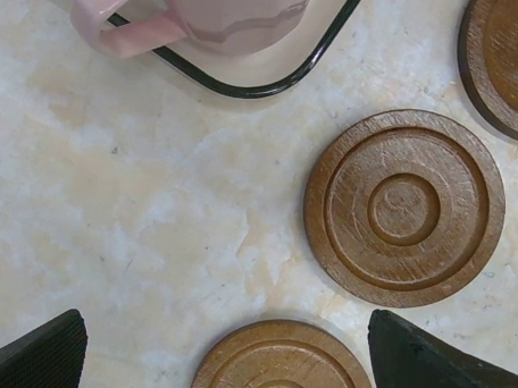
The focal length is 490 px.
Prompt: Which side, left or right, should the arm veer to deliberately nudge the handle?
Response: left

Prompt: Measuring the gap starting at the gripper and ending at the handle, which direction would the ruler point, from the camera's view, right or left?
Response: left

